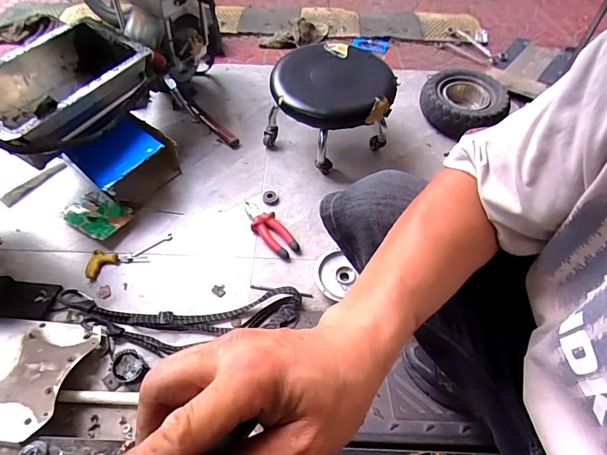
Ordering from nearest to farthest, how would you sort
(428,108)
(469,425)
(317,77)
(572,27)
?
(469,425), (317,77), (428,108), (572,27)

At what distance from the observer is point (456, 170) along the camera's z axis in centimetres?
35.4

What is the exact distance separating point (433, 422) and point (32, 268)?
0.893 m

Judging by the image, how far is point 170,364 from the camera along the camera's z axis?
22.8cm

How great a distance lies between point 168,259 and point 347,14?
1.464 meters

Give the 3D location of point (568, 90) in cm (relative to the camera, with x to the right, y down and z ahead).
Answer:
(18.5, -9.6, 26.6)

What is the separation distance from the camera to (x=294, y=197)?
100.6 centimetres

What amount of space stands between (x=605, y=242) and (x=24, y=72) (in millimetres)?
1179

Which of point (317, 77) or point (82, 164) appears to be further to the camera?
point (317, 77)

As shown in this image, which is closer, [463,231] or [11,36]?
[463,231]

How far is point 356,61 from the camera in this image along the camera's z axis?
102.5 centimetres

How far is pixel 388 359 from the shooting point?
0.254m

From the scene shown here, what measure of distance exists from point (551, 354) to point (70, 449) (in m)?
0.675

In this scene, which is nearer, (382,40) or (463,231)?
(463,231)

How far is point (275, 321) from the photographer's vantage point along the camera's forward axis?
772 mm

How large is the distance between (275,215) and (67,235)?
511 mm

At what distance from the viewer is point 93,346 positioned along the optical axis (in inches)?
29.09

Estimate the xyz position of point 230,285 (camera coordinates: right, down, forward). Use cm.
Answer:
(-16.2, 13.0, 84.4)

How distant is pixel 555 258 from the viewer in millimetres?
319

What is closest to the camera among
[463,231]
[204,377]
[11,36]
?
[204,377]

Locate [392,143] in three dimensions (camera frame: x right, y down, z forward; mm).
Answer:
(261, -245, 1111)

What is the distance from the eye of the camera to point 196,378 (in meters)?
0.219

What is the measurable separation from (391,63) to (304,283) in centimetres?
99.9
